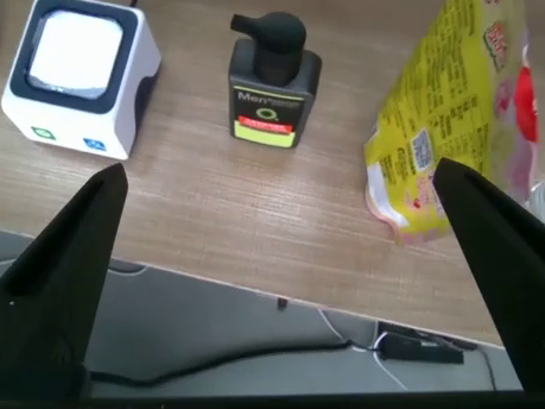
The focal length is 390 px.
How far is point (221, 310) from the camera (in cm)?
95.9
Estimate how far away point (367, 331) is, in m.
0.989
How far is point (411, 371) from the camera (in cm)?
96.1
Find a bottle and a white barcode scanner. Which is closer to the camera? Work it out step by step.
Bottle: pixel (274, 69), depth ≈ 25.8 cm
White barcode scanner: pixel (84, 74), depth ≈ 30.3 cm
Comparison: 25.8 < 30.3
Answer: bottle
